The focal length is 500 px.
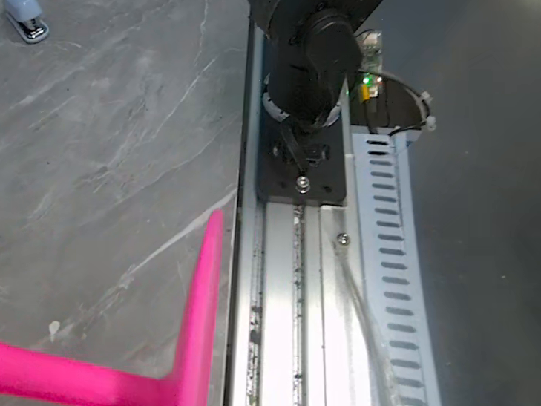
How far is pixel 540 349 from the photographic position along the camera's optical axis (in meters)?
0.380

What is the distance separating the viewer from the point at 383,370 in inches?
14.08

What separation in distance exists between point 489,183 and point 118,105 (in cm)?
32.0

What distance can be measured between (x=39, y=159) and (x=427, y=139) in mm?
336

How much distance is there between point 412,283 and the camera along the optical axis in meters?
0.392

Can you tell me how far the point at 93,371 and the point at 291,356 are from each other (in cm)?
27.3

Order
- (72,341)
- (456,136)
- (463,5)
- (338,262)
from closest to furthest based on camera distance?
(72,341) → (338,262) → (456,136) → (463,5)

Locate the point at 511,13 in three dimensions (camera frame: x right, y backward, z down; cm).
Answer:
(23.5, -56.1, -18.2)

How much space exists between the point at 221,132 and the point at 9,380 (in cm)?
36.6

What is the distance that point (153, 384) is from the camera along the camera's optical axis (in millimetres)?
95

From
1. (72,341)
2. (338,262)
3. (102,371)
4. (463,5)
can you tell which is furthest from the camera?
(463,5)

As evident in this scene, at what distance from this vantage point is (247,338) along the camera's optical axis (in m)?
0.356

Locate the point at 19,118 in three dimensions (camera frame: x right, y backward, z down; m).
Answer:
(-0.234, -0.424, -0.074)

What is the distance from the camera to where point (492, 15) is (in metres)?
0.559

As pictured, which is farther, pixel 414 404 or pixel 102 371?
pixel 414 404

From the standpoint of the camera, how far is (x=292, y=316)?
36.9 centimetres

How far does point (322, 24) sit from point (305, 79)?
0.190ft

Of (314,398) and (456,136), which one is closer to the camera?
(314,398)

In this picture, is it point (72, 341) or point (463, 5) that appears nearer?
point (72, 341)

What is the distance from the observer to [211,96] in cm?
46.4

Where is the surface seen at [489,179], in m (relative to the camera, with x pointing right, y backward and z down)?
(0.168, -0.449, -0.019)

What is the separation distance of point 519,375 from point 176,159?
27.9 cm

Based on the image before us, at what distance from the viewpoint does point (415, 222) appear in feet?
1.379
